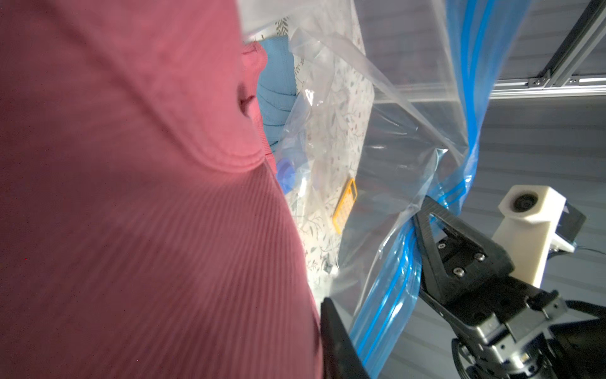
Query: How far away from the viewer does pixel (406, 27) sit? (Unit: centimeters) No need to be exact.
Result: 54cm
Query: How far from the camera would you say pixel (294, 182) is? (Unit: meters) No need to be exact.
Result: 0.37m
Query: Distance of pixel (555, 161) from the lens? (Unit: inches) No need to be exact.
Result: 21in
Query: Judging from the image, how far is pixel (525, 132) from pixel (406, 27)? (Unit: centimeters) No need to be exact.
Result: 41cm
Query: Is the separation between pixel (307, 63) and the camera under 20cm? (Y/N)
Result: N
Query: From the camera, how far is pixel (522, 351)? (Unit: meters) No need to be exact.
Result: 0.16m
